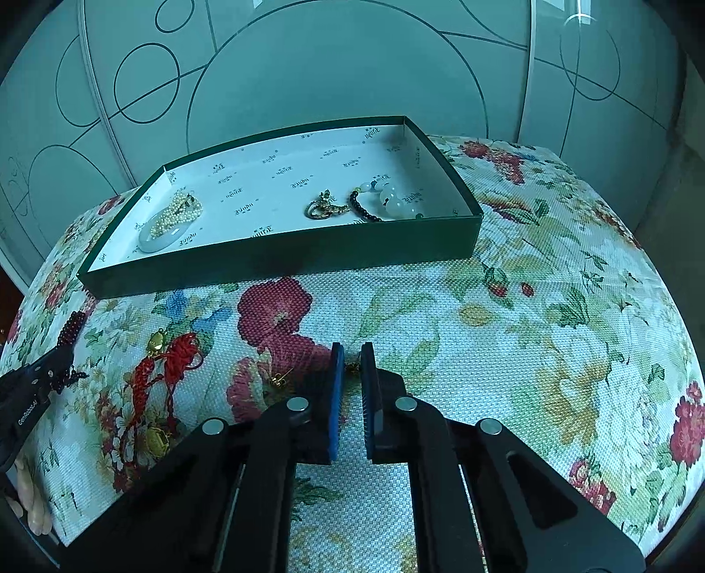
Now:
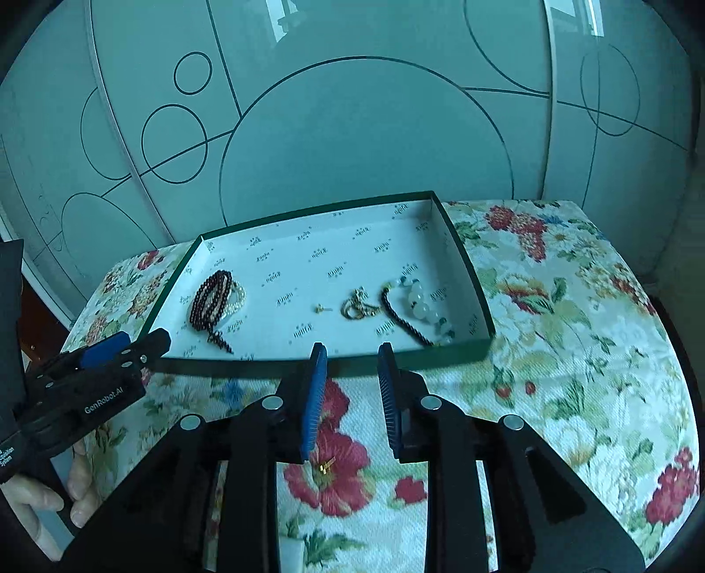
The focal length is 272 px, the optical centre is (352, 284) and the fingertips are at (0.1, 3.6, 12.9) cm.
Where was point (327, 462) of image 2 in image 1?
[282, 374]
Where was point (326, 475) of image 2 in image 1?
[281, 392]
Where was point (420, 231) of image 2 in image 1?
[392, 151]
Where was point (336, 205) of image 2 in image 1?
[304, 127]
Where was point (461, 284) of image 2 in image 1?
[438, 184]
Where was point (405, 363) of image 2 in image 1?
[377, 252]
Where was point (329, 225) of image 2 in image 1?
[296, 148]
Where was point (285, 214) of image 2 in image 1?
[250, 138]
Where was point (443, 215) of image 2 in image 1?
[416, 133]
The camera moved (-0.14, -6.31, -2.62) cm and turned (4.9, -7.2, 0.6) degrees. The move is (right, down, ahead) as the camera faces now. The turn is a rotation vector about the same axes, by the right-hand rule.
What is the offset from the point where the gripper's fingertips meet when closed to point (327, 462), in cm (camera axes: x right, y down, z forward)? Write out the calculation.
Match in image 1: (282, 374)
Lens distortion: too large to triangulate
Depth ~ 15.4 cm
Right of the camera ~ -1.7 cm
Down from the camera ~ 12.0 cm
From the fingertips = (right, down, depth) - fingertips = (-1.7, 12.0, 15.4) - (0.1, 3.6, 12.9) = (-1.8, 8.4, 2.5) cm
Between the fingers? no
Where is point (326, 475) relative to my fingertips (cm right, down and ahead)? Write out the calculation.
Match in image 1: (281, 392)
Lens distortion: too large to triangulate
Depth ~ 14.7 cm
Right of the camera ~ -1.8 cm
Down from the camera ~ 12.7 cm
From the fingertips = (right, down, depth) - fingertips = (-1.8, 12.7, 14.7) - (0.1, 3.6, 12.9) = (-1.9, 9.1, 1.8) cm
Between the fingers? no
